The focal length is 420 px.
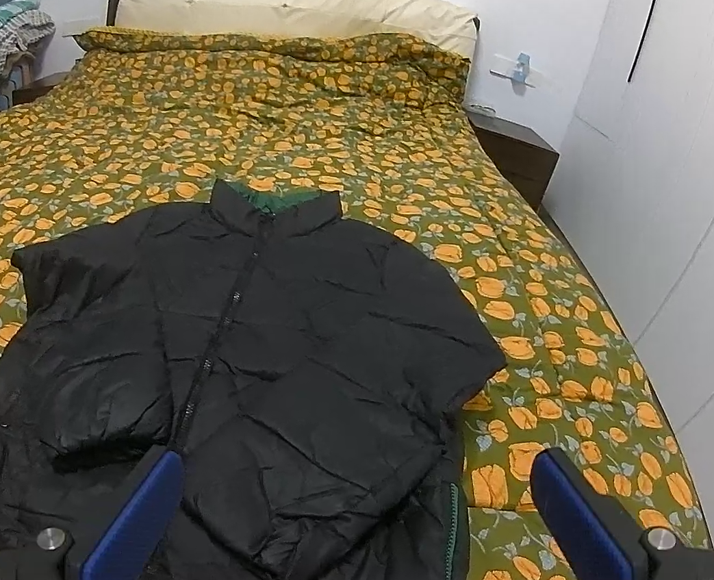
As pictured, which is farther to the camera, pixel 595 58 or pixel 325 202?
pixel 595 58

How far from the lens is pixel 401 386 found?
1.301 feet

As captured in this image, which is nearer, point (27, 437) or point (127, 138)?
point (27, 437)

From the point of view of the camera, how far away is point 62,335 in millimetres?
378

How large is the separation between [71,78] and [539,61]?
217.5cm

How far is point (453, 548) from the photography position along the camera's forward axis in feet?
0.892

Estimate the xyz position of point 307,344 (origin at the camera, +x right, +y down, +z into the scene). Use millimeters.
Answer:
(-54, 60, 457)

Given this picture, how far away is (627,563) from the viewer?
57 mm

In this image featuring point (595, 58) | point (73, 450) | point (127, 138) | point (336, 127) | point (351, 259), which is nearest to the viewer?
point (73, 450)

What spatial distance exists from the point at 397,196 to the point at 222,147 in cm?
44.7

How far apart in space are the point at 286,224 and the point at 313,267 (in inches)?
4.01

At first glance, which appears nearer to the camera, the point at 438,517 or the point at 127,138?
the point at 438,517

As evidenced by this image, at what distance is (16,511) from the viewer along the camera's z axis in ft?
0.747

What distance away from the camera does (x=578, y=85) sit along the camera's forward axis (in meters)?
1.811

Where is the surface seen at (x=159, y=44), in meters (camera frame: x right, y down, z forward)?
(-0.813, -1.042, 1.407)

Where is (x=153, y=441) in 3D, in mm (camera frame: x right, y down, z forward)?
(-172, 124, 309)

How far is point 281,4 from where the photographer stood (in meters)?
1.469

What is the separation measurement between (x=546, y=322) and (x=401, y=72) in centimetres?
132.1

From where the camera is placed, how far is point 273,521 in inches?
10.45

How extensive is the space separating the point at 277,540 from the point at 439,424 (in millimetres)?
172

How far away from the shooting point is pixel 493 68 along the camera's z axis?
179.2 centimetres

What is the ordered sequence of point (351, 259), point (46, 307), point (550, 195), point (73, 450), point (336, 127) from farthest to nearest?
point (550, 195)
point (336, 127)
point (351, 259)
point (46, 307)
point (73, 450)

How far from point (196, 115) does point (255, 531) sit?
3.898 feet
